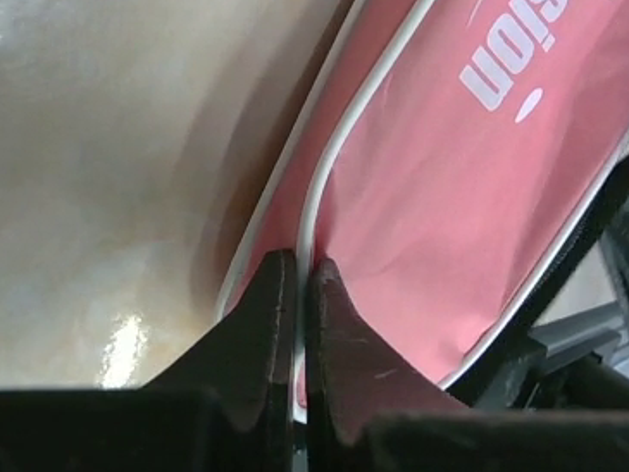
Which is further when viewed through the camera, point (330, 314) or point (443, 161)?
point (443, 161)

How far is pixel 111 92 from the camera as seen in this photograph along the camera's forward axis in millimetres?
122

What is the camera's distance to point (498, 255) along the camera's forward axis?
19.4cm

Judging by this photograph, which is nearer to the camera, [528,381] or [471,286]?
[471,286]

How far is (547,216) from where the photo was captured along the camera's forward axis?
0.20m

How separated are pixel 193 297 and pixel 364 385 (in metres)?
0.10

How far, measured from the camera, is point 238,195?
0.533 feet

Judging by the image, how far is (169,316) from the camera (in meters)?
0.17

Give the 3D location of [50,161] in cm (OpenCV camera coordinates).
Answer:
(-4.8, -1.4, 12.0)

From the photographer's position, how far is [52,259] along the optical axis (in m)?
0.13

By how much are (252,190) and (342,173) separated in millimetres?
31

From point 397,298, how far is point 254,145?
0.05 meters

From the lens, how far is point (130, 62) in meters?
0.12

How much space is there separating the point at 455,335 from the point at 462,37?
8.8 cm

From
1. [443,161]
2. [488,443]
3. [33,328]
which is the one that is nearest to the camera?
[488,443]

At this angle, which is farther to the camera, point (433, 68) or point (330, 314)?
point (433, 68)

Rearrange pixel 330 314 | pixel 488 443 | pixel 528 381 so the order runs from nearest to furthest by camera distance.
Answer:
1. pixel 488 443
2. pixel 330 314
3. pixel 528 381

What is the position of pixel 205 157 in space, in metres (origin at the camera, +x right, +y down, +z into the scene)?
(-0.024, -0.018, 0.148)

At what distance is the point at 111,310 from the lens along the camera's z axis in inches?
5.92

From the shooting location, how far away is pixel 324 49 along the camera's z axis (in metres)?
0.16

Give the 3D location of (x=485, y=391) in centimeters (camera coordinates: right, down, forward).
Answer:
(9.6, 8.8, 39.0)

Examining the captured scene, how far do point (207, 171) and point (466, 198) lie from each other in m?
0.07

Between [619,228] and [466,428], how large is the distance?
213mm
